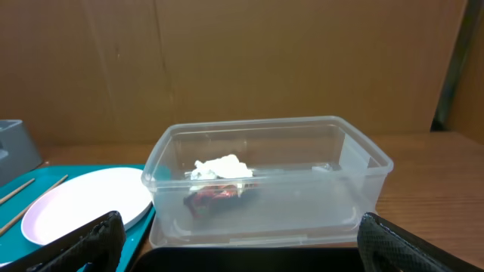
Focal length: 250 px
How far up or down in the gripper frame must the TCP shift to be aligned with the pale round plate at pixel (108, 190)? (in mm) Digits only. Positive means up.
-198
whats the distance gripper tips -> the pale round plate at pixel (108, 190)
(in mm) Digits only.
415
